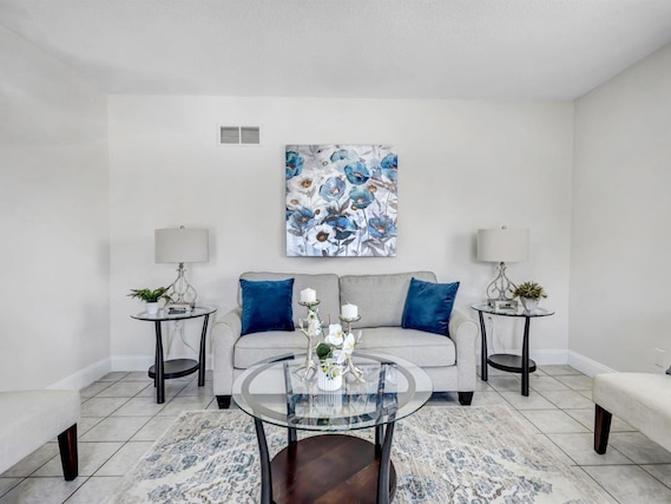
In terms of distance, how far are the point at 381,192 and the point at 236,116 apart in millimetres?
1566

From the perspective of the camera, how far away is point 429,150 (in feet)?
12.5

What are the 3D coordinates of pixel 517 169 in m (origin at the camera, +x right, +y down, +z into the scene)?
(1.80, -0.82, 3.81)

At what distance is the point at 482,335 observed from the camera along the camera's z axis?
3445mm

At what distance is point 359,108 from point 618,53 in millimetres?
2086

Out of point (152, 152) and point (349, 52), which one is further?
point (152, 152)

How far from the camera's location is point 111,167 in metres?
3.72

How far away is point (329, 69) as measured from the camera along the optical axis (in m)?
3.13

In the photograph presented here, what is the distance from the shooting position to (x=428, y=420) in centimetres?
263

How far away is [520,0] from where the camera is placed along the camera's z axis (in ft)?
7.28

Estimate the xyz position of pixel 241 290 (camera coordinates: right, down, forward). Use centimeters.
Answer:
(-84, 35, 350)

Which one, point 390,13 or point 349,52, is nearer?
point 390,13

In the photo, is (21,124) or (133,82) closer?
(21,124)

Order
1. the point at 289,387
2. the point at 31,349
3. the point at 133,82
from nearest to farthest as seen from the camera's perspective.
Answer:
1. the point at 289,387
2. the point at 31,349
3. the point at 133,82

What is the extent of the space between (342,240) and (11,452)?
2.68m

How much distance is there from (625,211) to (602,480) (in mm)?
2094

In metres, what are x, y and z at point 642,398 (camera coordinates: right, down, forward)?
(1.49, 0.71, 1.85)

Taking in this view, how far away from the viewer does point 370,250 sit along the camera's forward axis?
3.73 m

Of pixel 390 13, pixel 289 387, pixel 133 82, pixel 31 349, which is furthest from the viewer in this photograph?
pixel 133 82

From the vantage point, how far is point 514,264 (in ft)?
12.5

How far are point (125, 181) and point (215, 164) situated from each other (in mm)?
853

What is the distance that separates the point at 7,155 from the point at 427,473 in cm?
325

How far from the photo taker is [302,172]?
3690mm
